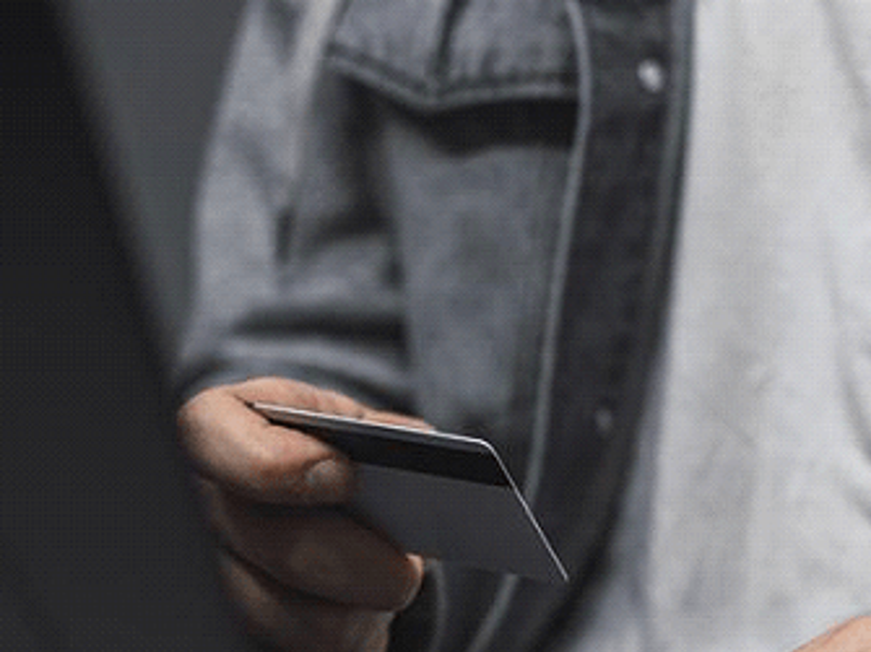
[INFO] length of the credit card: 9.8 cm
